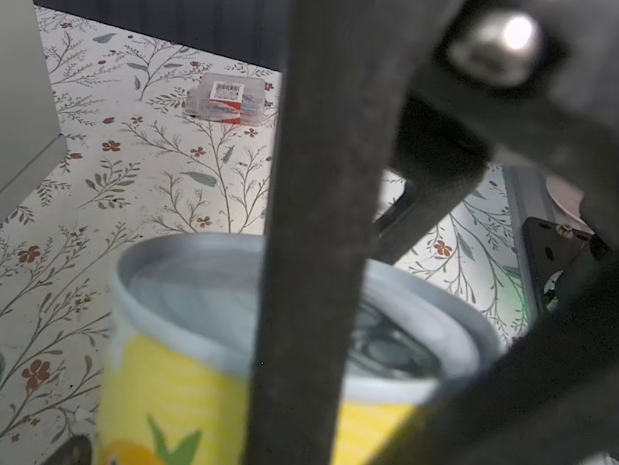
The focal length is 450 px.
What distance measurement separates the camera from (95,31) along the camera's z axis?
21.27 inches

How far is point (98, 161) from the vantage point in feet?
1.288

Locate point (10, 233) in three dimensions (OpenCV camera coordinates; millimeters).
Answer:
(-223, 0, 327)

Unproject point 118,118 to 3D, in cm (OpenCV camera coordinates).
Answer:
(-19.1, -10.7, 43.7)

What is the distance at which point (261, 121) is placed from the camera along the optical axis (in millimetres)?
468

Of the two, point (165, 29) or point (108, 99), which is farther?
point (165, 29)

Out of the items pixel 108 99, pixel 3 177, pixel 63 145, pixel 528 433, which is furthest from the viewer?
pixel 108 99

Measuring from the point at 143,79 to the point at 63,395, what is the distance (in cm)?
33.9

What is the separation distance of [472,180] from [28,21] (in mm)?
327

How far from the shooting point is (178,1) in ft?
1.924

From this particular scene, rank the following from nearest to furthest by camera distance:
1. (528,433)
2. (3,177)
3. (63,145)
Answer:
1. (528,433)
2. (3,177)
3. (63,145)

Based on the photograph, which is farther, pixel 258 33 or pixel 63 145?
pixel 258 33

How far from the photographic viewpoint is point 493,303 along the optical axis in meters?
0.367

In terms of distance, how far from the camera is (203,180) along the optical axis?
1.315ft

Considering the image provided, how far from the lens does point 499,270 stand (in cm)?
39.2

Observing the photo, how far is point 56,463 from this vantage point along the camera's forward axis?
0.084 meters

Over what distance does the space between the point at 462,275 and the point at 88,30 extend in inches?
20.05

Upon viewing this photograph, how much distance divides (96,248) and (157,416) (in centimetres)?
30.3

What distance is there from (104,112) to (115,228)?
0.503ft

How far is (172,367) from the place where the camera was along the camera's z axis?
6.2cm

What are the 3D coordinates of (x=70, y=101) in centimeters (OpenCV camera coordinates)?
(-24.3, -12.5, 44.0)

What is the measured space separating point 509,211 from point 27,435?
42.2 centimetres

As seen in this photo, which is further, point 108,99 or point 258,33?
point 258,33
